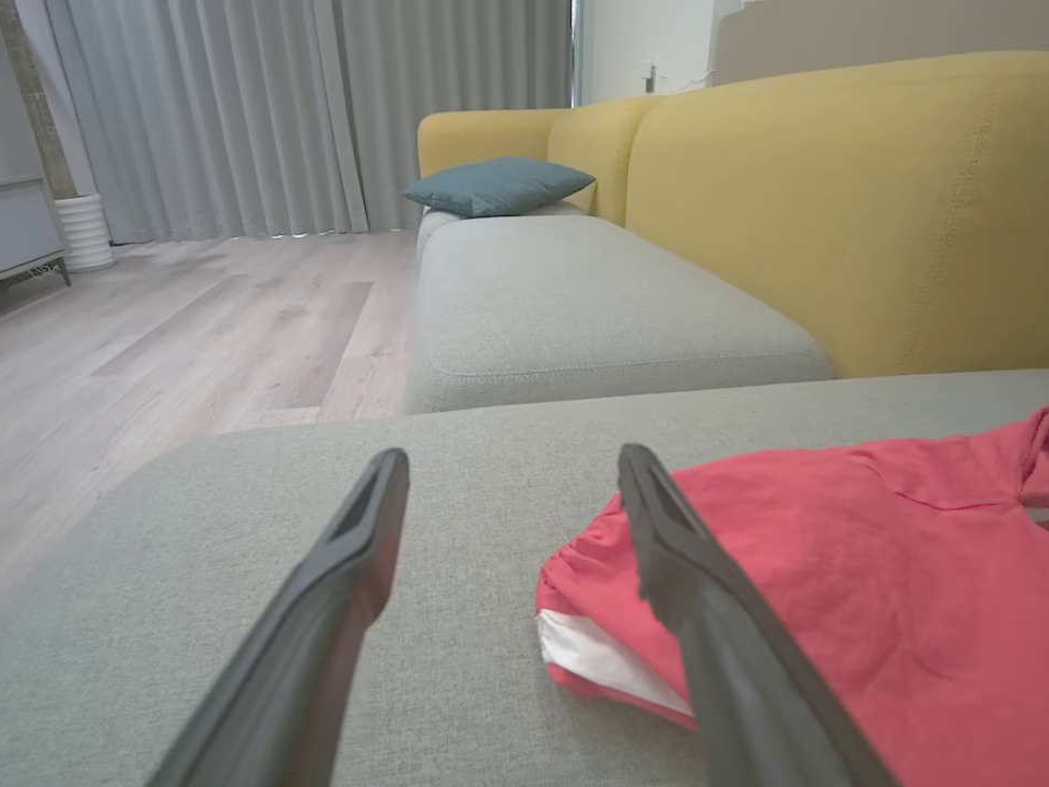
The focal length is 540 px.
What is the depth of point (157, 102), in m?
3.117
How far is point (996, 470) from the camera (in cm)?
26.6
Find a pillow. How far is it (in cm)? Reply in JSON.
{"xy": [496, 183], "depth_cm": 166.5}
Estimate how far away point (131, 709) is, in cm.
23.5
